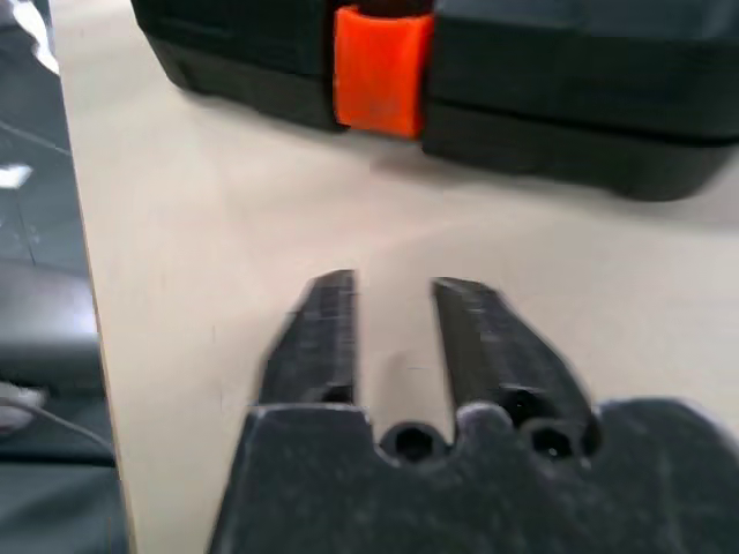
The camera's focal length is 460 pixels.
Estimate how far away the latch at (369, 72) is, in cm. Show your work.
True span ≈ 3.1 cm
Opposite edges: (334, 70), (422, 76)
Span in the image = √((422 - 334)² + (76 - 70)²) = 88 px
Depth = focal length × true span / span in the image = 460 × 3.1 / 88 = 16.2 cm
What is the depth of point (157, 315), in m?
0.143
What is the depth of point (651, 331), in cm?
12.8
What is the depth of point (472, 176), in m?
0.176
